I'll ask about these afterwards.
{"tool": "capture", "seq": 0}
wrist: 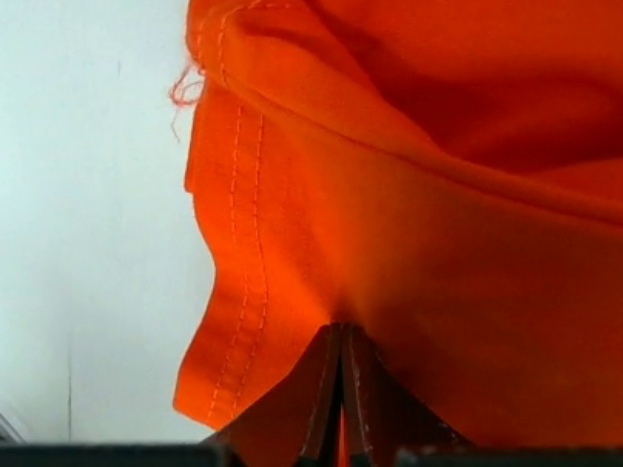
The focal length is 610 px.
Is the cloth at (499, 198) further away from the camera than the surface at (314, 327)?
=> no
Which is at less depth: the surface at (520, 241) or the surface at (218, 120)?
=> surface at (520, 241)
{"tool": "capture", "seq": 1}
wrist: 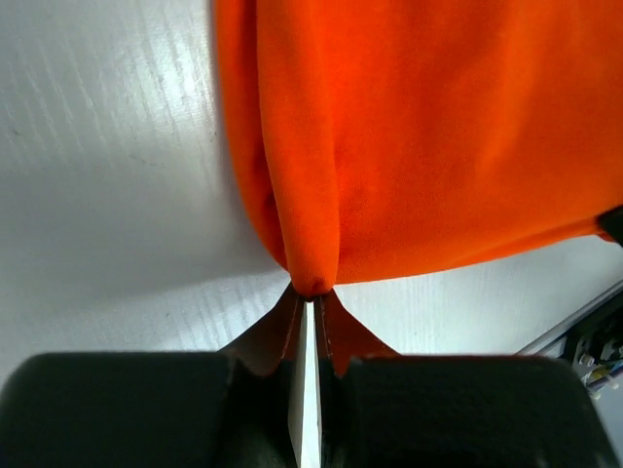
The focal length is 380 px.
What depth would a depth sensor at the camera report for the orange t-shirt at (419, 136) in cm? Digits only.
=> 13.1
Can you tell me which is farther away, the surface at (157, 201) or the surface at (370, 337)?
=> surface at (157, 201)
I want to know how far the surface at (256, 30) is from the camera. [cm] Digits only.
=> 10.2
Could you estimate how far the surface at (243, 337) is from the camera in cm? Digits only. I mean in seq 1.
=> 8.7
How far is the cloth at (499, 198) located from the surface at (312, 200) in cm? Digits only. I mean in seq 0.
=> 4.5
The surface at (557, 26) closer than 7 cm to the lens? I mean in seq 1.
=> no
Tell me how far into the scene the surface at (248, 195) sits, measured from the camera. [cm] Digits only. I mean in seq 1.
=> 12.9
